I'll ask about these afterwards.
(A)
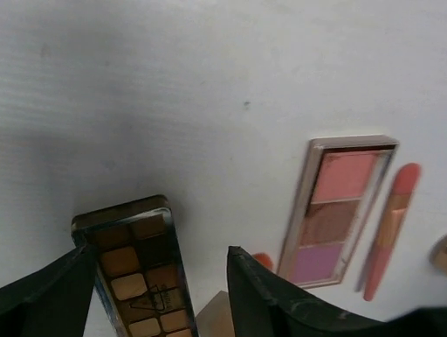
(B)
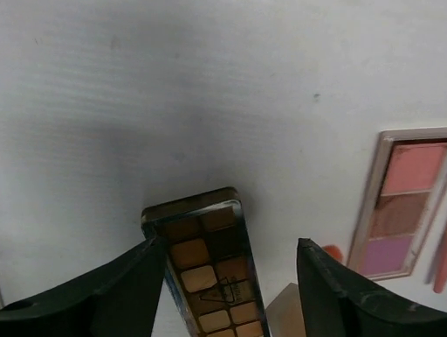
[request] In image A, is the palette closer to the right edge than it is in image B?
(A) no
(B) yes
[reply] (A)
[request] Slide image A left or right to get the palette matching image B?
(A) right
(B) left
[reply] (A)
